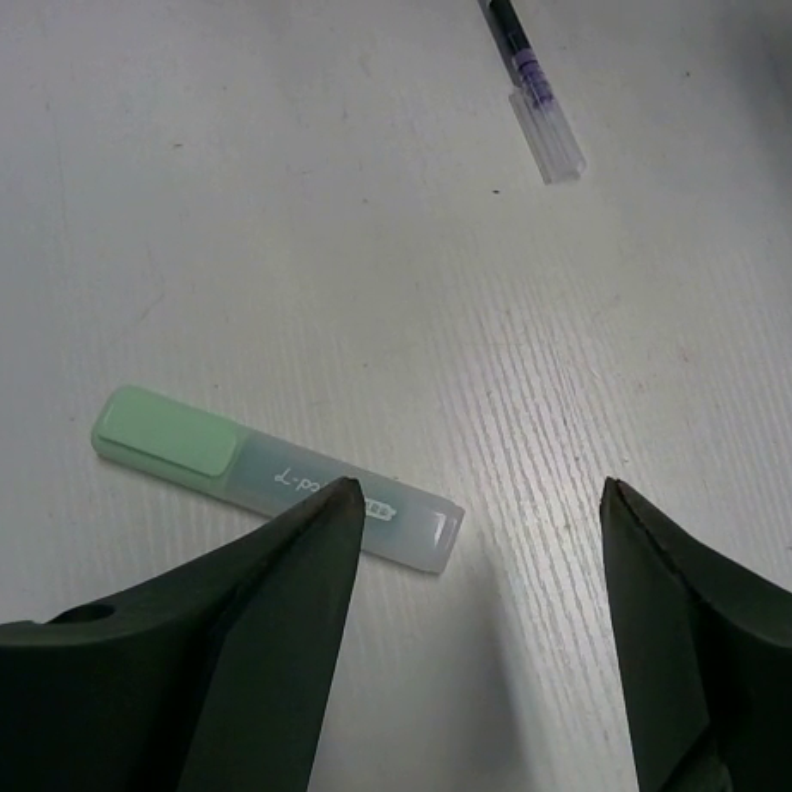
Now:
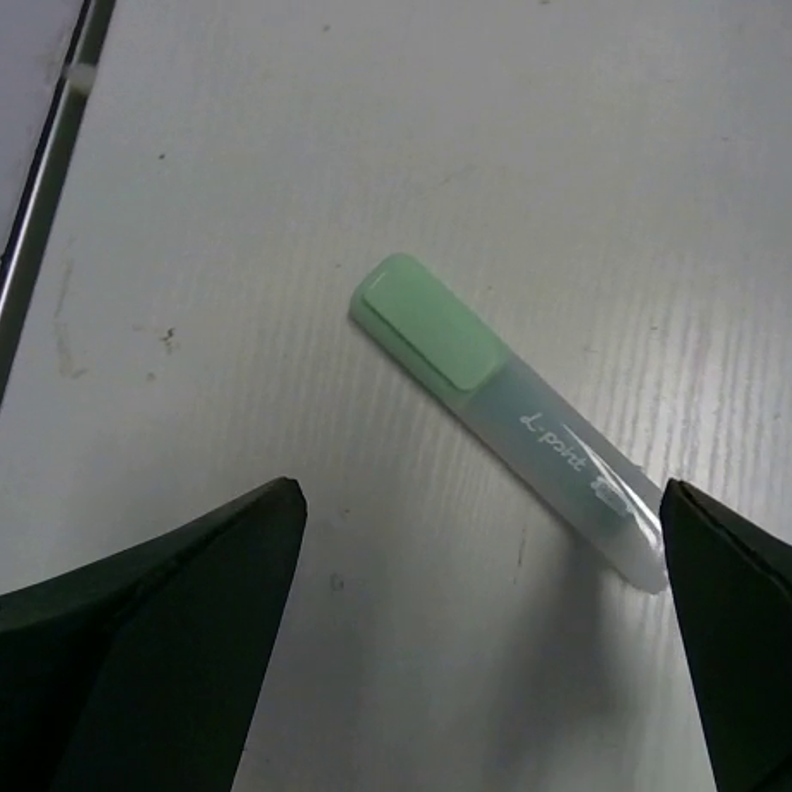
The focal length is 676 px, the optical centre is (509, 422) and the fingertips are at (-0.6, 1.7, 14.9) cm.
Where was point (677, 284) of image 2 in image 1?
[371, 324]
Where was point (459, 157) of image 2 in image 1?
[151, 289]
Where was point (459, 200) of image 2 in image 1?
[163, 324]
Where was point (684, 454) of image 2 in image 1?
[427, 453]
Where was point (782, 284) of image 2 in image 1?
[453, 294]
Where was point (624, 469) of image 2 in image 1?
[381, 483]
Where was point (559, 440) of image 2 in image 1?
[313, 482]
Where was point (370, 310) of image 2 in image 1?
[112, 443]
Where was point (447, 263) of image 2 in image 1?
[172, 380]
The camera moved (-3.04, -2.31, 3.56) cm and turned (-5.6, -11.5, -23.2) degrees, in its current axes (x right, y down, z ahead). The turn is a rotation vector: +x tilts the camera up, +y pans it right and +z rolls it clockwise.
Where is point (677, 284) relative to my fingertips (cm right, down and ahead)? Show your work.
Match in image 1: (371, 324)
Lens distortion: small
Without the rotation = (371, 324) rotated by (5.6, 11.5, 23.2) degrees = (567, 239)
Parallax in x = 567 − 677 = -110 px
Pixels from centre = 567 − 509 = 58 px
Depth = (focal length × move right − pixels from centre × move ahead) ÷ parallax = (676 × (-3.04) − 58 × 3.56) ÷ (-110) = (-2055.04 − 206.48) ÷ (-110) = -2261.52 ÷ (-110) = 20.6 cm
Right of the camera = (x − centre x) × depth ÷ focal length = (677 − 509) × 20.6 ÷ 676 = 5.1 cm
Down from the camera = (y − centre y) × depth ÷ focal length = (284 − 422) × 20.6 ÷ 676 = -4.2 cm
Offset = (right, down, depth) − fingertips = (5.1, -4.2, 20.6) − (-0.6, 1.7, 14.9) = (5.7, -5.9, 5.7) cm
Would the fingertips close on that exact spot? no
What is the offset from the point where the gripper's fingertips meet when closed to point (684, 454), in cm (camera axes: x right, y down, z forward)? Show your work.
Match in image 1: (427, 453)
Lens distortion: small
Without the rotation = (427, 453) rotated by (5.6, 11.5, 23.2) degrees = (567, 381)
Parallax in x = 567 − 684 = -117 px
Pixels from centre = 567 − 509 = 58 px
Depth = (focal length × move right − pixels from centre × move ahead) ÷ parallax = (676 × (-3.04) − 58 × 3.56) ÷ (-117) = (-2055.04 − 206.48) ÷ (-117) = -2261.52 ÷ (-117) = 19.3 cm
Right of the camera = (x − centre x) × depth ÷ focal length = (684 − 509) × 19.3 ÷ 676 = 5.0 cm
Down from the camera = (y − centre y) × depth ÷ focal length = (454 − 422) × 19.3 ÷ 676 = 0.9 cm
Offset = (right, down, depth) − fingertips = (5.0, 0.9, 19.3) − (-0.6, 1.7, 14.9) = (5.6, -0.8, 4.4) cm
Would the fingertips close on that exact spot? no
